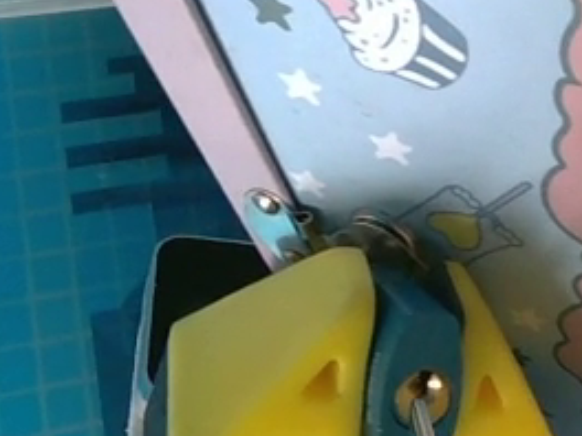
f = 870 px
| depth to the small dark padlock at (419, 346) | 4.7 inches |
| the thin silver key at (428, 434) distance from viewpoint | 4.7 inches |
| measured distance the small dark padlock at (419, 346) to the surface at (314, 225) | 1.5 inches |
